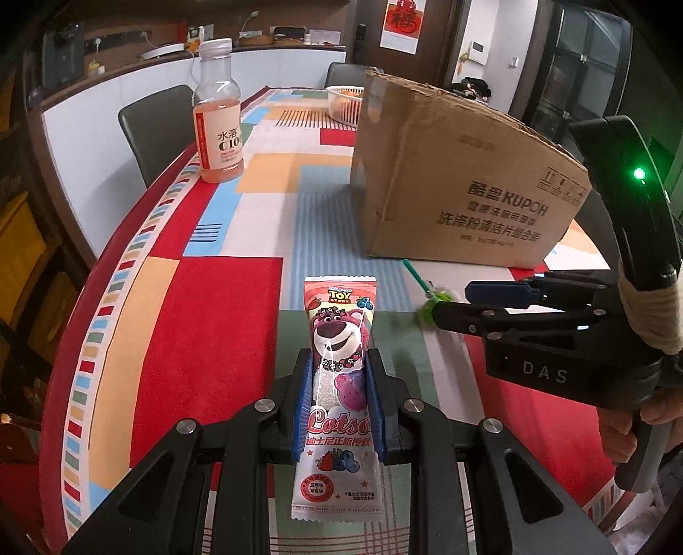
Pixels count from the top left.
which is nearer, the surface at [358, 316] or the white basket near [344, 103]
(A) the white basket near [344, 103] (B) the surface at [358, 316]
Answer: (B) the surface at [358, 316]
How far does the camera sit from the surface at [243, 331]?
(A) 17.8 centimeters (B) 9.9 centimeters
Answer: (A) 17.8 centimeters
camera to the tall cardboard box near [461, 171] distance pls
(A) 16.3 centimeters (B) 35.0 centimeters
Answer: (A) 16.3 centimeters
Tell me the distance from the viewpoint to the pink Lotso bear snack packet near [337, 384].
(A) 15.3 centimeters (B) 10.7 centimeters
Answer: (B) 10.7 centimeters
